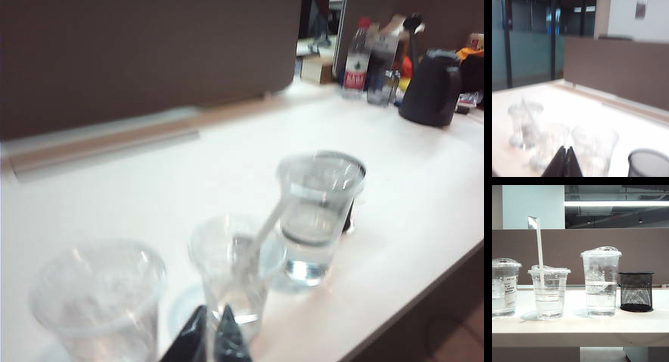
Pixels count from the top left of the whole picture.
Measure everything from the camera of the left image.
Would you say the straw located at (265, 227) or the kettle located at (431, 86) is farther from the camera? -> It would be the kettle.
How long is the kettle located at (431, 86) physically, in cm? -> I make the kettle located at (431, 86) about 19.2 cm.
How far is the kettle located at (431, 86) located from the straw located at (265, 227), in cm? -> They're about 74.9 cm apart.
